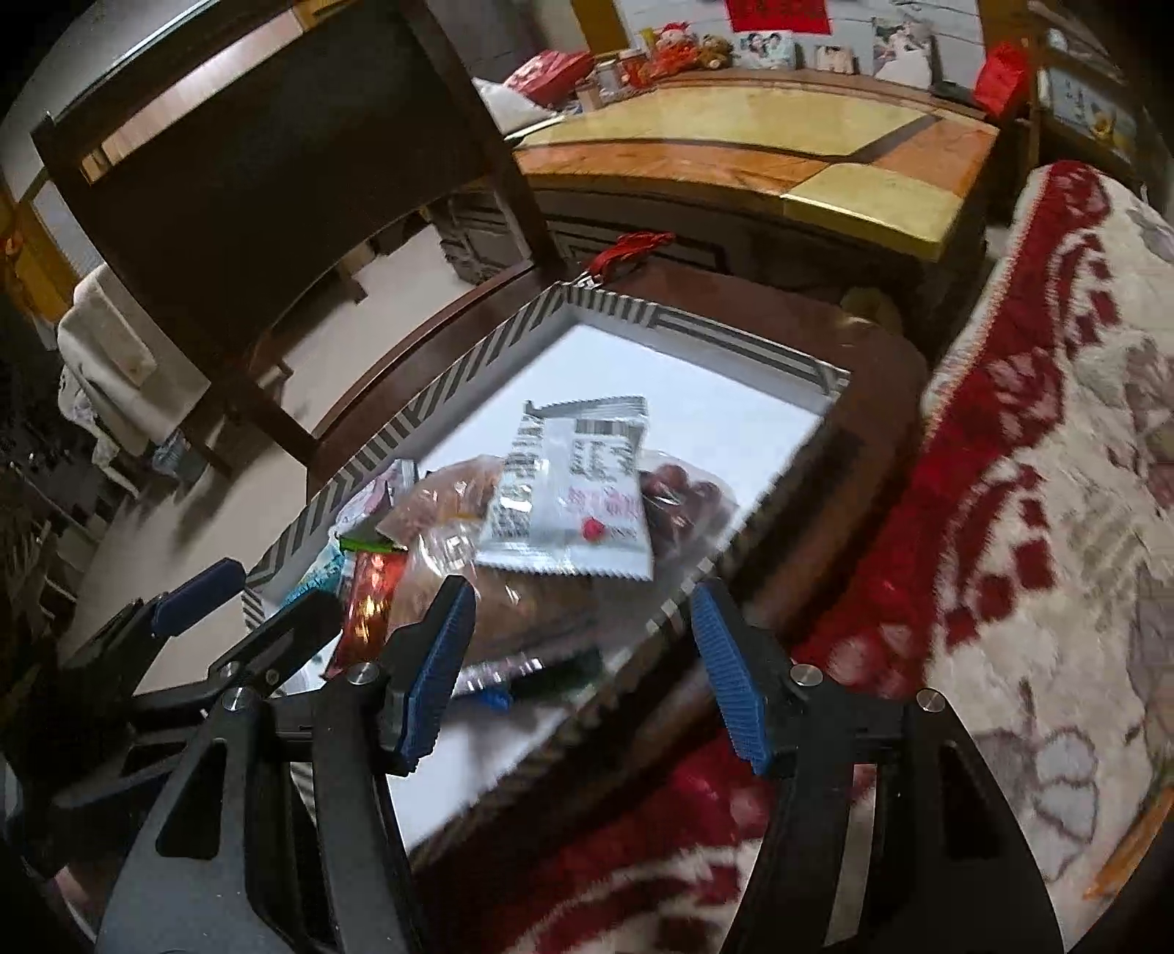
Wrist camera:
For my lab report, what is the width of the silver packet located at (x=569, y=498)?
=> around 53 millimeters
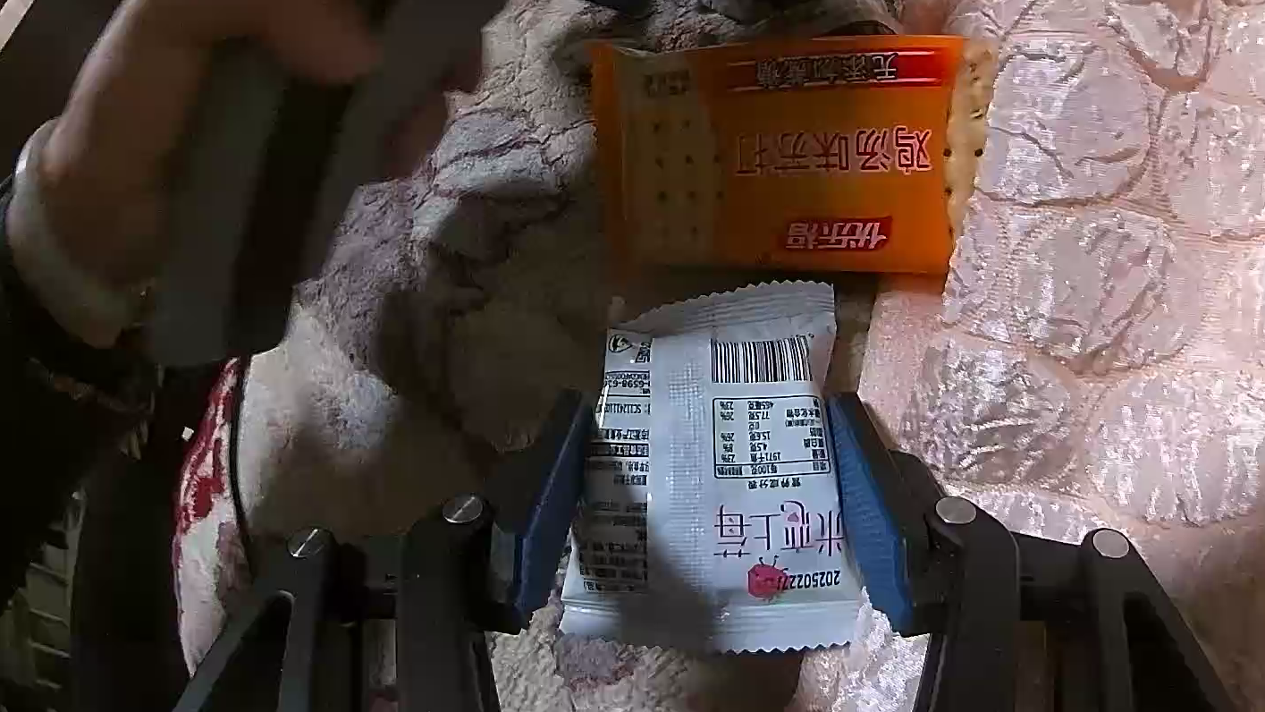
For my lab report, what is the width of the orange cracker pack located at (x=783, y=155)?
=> around 55 millimeters
